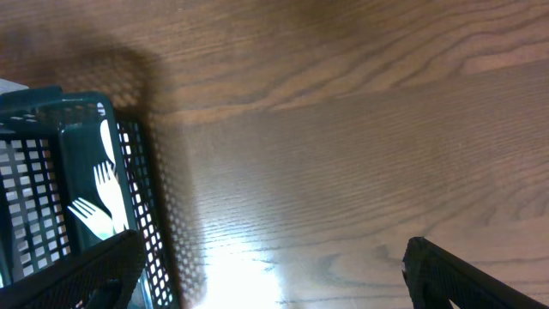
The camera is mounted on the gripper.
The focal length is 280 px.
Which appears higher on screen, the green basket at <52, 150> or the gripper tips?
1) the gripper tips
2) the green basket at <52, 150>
2
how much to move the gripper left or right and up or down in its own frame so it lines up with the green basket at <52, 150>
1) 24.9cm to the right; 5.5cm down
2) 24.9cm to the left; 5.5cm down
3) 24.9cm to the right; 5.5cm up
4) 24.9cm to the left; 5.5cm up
2
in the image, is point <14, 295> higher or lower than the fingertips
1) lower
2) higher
1
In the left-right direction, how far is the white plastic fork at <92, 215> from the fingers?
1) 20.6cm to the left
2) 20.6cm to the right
1
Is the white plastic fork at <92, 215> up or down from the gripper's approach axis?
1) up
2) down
2
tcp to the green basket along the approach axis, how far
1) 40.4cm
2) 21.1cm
2
